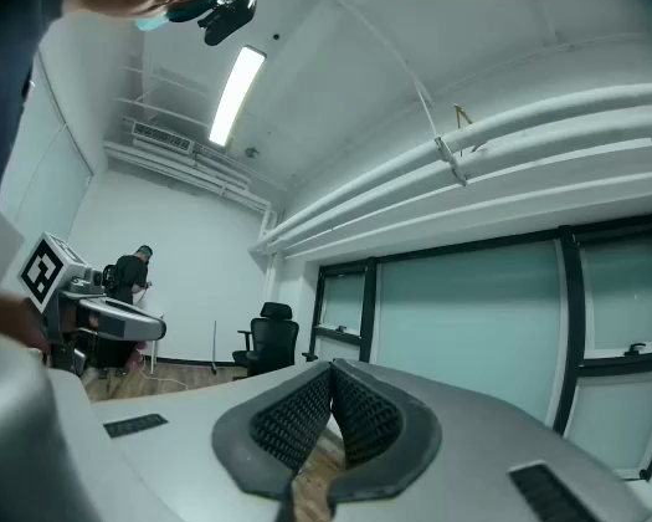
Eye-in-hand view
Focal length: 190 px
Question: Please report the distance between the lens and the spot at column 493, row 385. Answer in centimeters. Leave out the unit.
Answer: 88.0

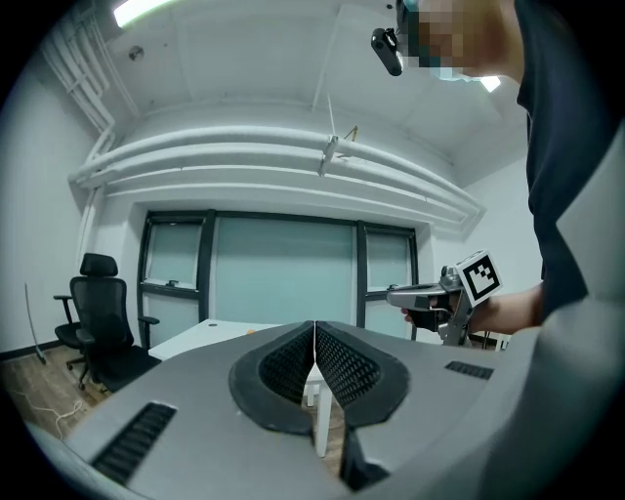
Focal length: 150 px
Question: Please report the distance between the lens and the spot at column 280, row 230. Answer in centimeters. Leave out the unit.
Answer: 159.7

